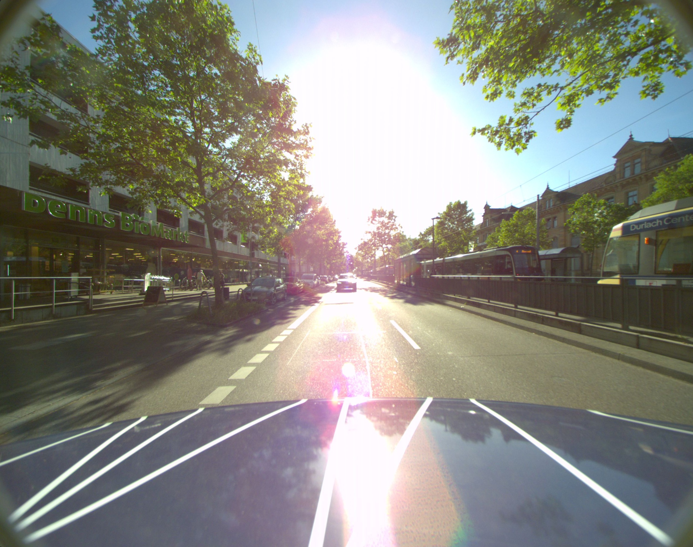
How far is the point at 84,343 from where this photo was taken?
5999 millimetres

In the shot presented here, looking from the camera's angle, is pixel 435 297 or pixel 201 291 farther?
pixel 201 291

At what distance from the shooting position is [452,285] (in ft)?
38.5

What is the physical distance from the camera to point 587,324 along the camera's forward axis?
16.5 ft

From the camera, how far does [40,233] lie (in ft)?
35.9

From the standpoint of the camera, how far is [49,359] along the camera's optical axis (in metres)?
4.90

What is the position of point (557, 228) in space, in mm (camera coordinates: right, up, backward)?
(40338, 9102, -46795)

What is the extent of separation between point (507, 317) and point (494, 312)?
67 cm

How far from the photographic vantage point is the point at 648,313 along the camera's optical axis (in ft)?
13.1

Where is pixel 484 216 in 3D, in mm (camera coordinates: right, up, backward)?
(38689, 16913, -69087)

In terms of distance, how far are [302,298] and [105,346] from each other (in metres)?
12.0

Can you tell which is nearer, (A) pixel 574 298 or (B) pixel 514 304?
(A) pixel 574 298

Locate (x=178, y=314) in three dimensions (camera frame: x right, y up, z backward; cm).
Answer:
(-712, -160, -1022)

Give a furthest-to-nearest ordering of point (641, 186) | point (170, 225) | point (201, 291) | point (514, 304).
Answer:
point (641, 186) → point (170, 225) → point (201, 291) → point (514, 304)

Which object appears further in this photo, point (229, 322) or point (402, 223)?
point (402, 223)

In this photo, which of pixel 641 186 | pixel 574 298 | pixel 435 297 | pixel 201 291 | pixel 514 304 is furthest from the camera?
pixel 641 186

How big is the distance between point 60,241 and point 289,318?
12.2 meters

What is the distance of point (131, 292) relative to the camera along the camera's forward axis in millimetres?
13713

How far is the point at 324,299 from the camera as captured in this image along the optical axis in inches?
646

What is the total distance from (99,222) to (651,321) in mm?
16612

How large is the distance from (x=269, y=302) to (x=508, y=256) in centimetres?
1718

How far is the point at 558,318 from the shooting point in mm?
5743

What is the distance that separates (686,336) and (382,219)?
111ft
